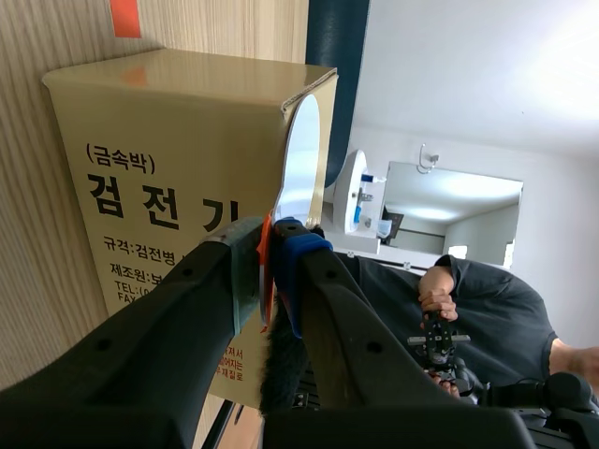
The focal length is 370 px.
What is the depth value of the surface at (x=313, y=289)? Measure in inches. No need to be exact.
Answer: Around 3 inches.
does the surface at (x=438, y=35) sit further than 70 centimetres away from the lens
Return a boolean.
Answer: true
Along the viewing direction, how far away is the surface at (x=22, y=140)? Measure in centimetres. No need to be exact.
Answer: The depth is 14 centimetres.
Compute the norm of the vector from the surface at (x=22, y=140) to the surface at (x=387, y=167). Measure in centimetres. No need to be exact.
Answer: approx 292 centimetres
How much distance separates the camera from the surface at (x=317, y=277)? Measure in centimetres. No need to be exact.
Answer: It's 9 centimetres away.
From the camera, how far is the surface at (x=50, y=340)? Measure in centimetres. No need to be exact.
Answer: 18 centimetres, roughly.
